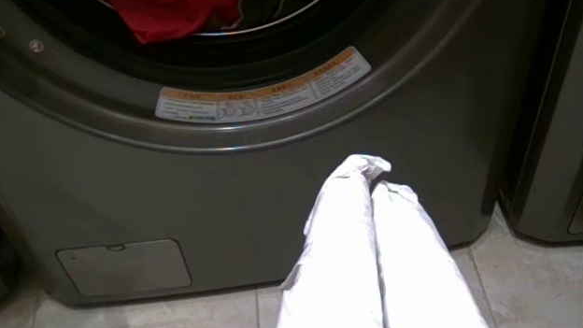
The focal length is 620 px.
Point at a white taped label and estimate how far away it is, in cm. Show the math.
Location: (182, 105)
Opposite edges: (157, 115), (370, 69)
Size in the image = √((370 − 157)² + (115 − 69)²) = 218 px
Actual size ≈ 23.6 cm
Distance = focal length × actual size ÷ size in the image = 620 × 23.6 ÷ 218 = 67.1 cm
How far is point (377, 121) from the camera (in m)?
0.690
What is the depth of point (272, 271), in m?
0.866
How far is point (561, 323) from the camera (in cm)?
83.2
